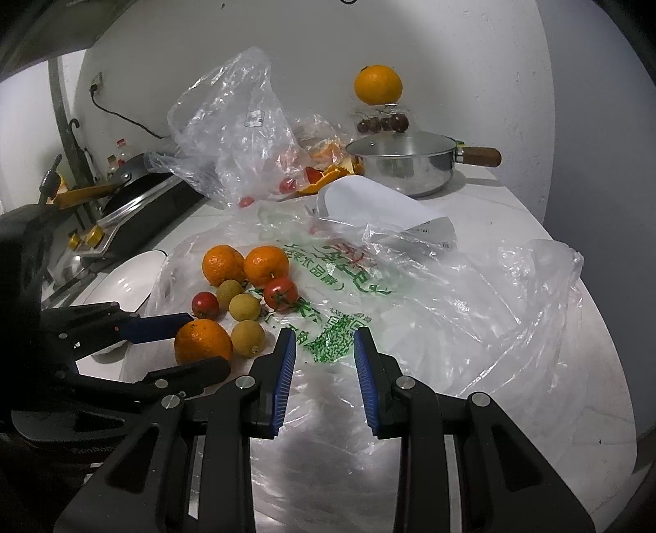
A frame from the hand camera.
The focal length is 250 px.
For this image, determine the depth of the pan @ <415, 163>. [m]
Approximately 0.278 m.
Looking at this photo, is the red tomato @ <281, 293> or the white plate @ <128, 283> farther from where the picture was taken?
The white plate.
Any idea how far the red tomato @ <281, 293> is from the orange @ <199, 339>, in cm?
Approximately 7.1 cm.
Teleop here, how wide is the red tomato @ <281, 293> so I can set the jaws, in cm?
Approximately 2.6 cm.
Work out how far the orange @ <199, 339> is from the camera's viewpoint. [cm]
Approximately 14.6 cm.
